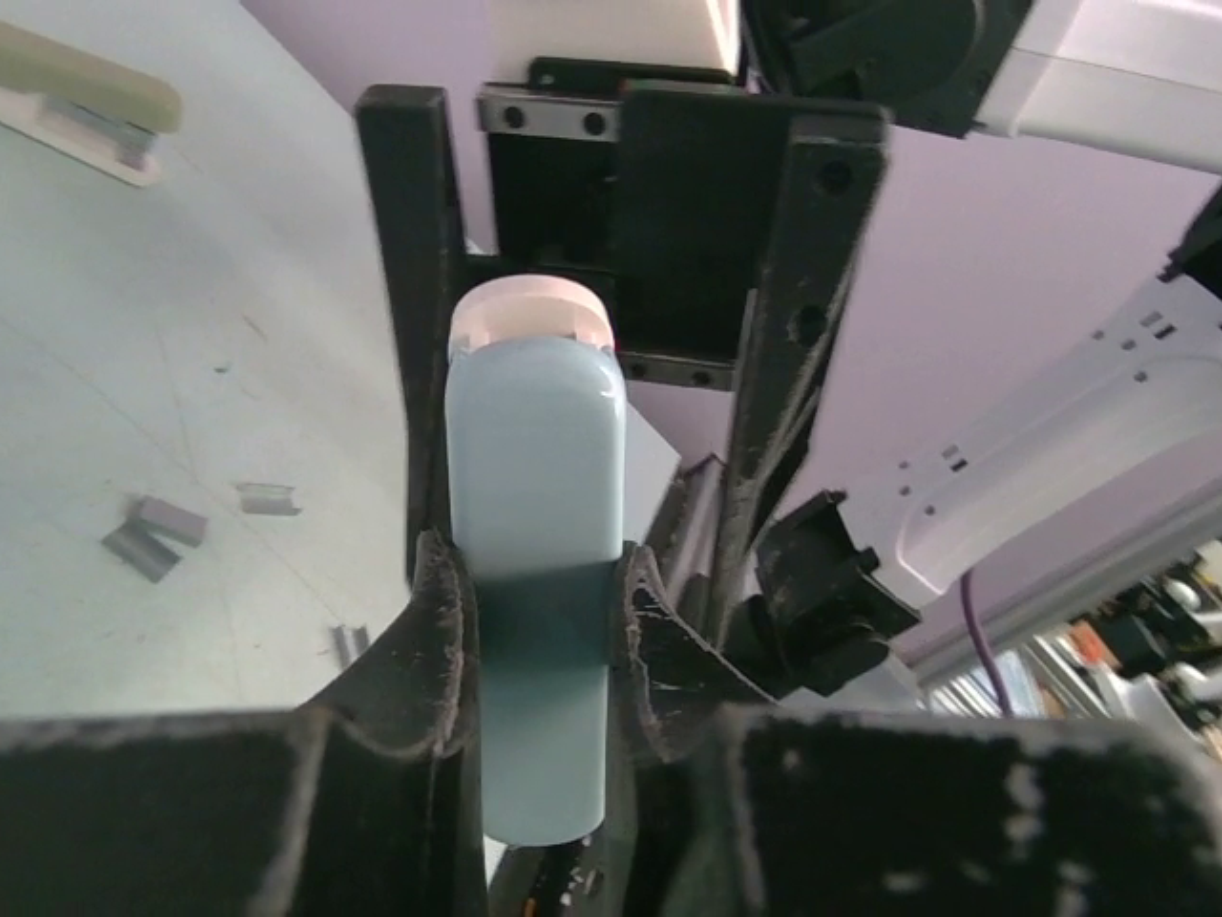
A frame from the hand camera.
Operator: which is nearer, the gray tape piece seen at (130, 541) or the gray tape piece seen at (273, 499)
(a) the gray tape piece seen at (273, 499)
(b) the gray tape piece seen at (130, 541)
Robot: (b)
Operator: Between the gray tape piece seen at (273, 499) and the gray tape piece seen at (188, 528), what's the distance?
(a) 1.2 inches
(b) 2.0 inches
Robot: (b)
